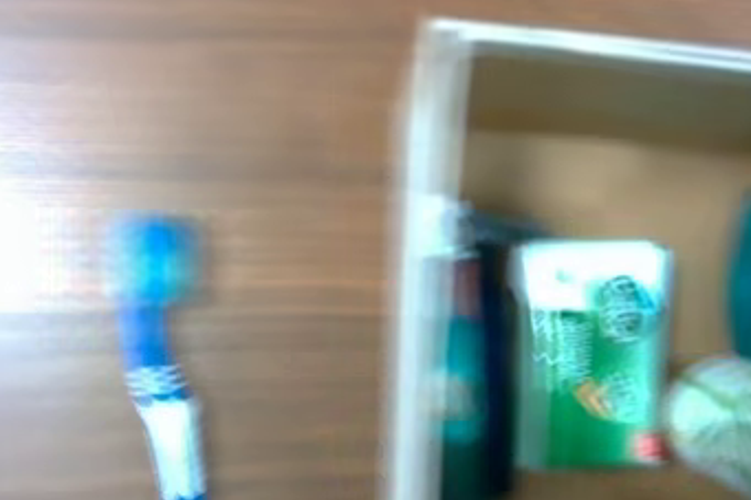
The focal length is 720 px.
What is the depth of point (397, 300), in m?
0.29
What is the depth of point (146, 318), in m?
0.28
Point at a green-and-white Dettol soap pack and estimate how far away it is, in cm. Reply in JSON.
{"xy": [586, 283], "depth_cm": 28.0}
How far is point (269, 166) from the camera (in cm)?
28.3
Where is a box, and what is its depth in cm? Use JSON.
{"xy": [602, 135], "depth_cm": 29.6}
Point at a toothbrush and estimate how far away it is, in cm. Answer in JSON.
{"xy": [153, 267], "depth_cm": 27.2}
